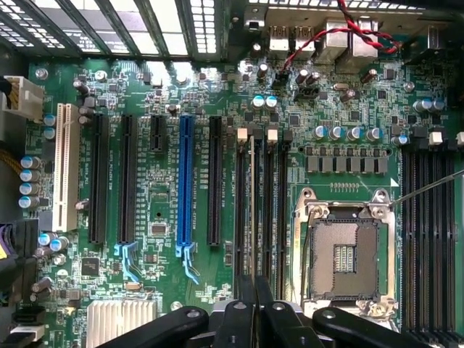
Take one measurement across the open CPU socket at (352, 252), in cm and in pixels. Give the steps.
Actual span ~ 7.7 cm
Endpoints: (292, 251), (394, 253)
Span in pixels = sqrt((394 - 292)**2 + (253 - 251)**2) = 102 px
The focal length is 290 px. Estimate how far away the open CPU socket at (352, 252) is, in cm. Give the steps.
Depth = focal length * actual span / span in pixels = 290 * 7.7 / 102 = 21.9 cm
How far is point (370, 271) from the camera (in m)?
0.208
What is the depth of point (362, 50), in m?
0.184
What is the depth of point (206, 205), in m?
0.206
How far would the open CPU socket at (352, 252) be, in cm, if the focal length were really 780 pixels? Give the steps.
Depth = focal length * actual span / span in pixels = 780 * 7.7 / 102 = 58.9 cm
